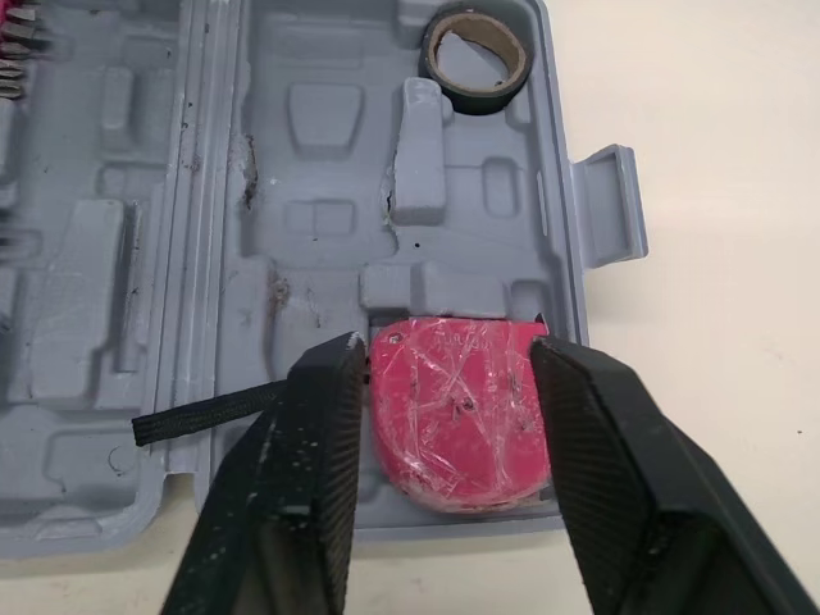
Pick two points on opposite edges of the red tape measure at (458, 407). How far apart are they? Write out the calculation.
Actual size ≈ 5.7 cm
Edges: (457, 317), (461, 511)
Size in pixels = √((461 - 457)² + (511 - 317)²) = 194 px
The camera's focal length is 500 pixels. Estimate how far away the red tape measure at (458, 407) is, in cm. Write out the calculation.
Distance = focal length · actual size / size in pixels = 500 · 5.7 / 194 = 14.7 cm
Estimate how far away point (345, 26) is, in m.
0.20
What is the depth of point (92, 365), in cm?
14.7
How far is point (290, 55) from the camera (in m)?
0.19
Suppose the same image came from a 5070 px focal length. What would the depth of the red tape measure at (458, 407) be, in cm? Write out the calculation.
Distance = focal length · actual size / size in pixels = 5070 · 5.7 / 194 = 149.0 cm
